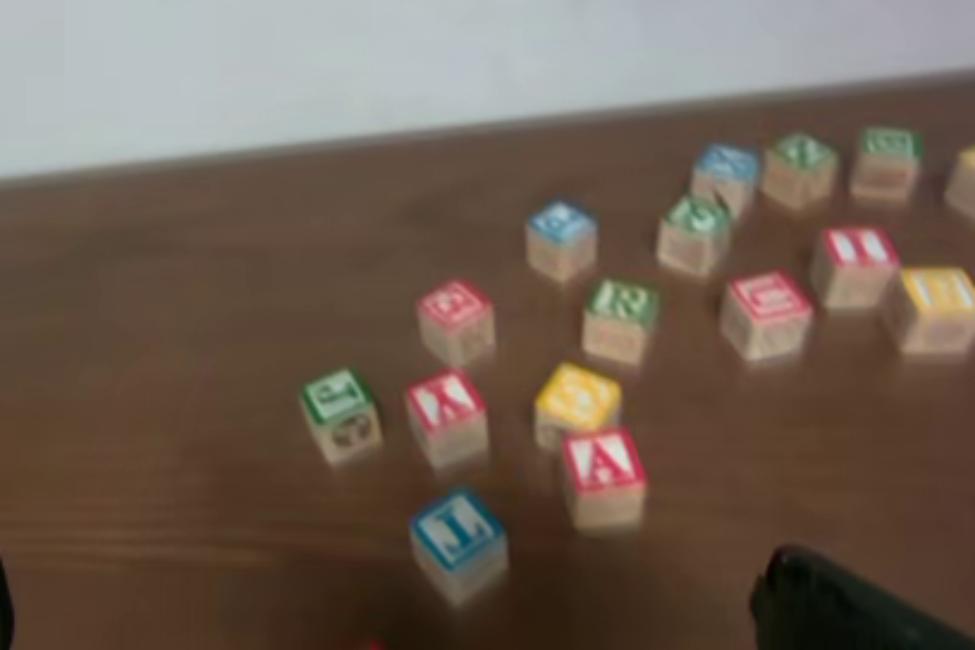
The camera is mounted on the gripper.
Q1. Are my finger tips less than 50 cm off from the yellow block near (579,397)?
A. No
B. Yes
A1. B. Yes

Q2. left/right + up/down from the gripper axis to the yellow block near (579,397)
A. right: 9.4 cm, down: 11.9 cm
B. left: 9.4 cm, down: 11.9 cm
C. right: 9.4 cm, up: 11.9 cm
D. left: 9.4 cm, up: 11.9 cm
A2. A. right: 9.4 cm, down: 11.9 cm

